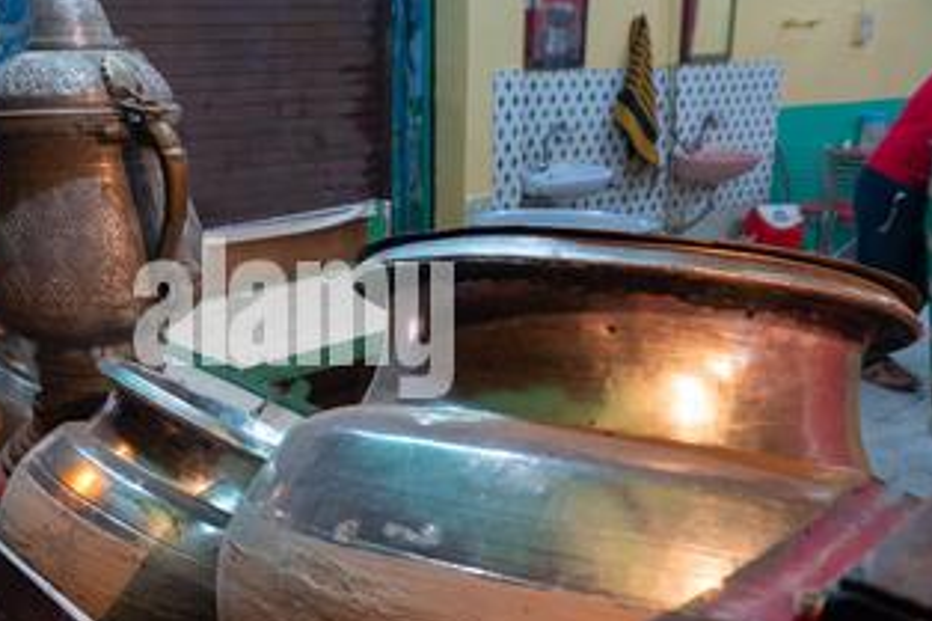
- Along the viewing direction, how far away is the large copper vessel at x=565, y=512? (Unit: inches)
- 38.1 inches
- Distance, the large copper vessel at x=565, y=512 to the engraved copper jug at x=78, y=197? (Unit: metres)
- 0.879 metres
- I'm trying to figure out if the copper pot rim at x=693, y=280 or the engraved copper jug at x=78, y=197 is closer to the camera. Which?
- The copper pot rim
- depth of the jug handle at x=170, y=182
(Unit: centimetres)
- 163.3 centimetres
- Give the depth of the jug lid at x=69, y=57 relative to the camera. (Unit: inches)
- 62.9 inches
